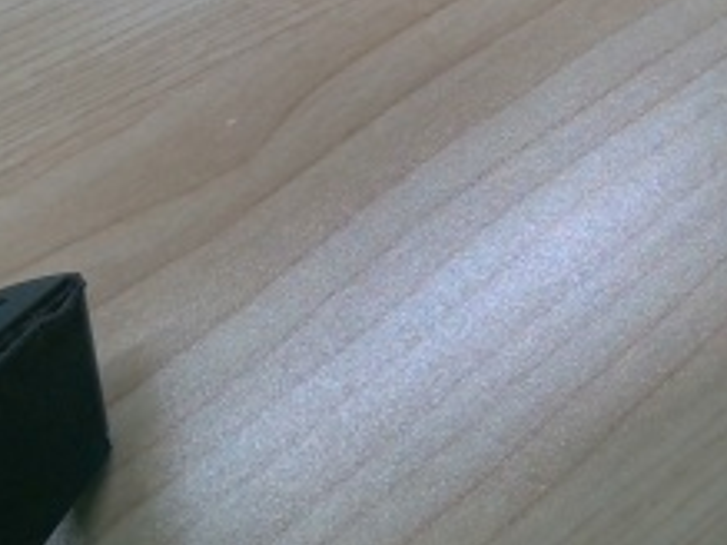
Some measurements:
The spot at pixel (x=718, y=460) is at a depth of 9 centimeters.
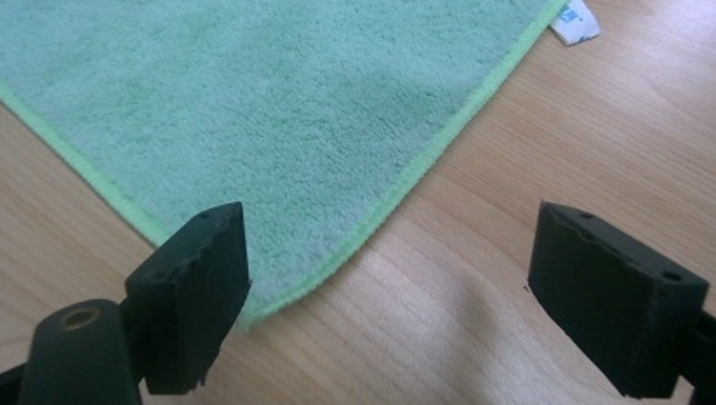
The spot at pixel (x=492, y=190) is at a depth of 14 centimeters.
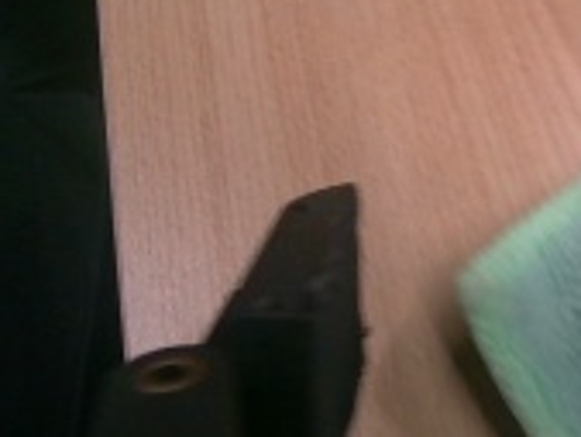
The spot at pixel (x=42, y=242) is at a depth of 17 centimeters.
